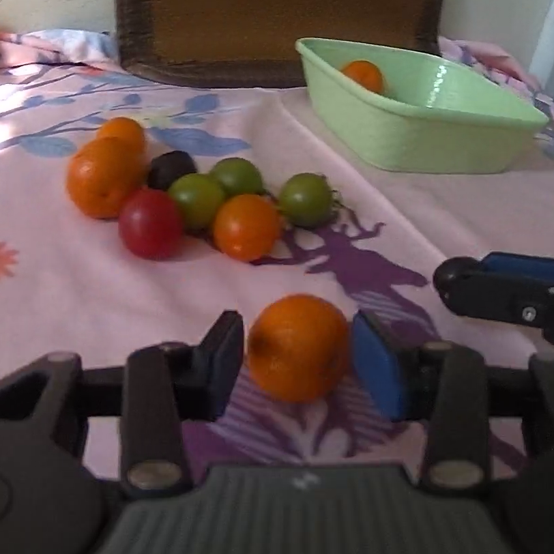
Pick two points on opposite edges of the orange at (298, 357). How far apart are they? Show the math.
Physical size ≈ 3.3 cm
Edge pixels: (298, 294), (298, 402)
Apparent size = 402 − 294 = 108 px
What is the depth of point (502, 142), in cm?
35.8
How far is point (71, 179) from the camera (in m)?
0.223
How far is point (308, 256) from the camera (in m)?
0.250
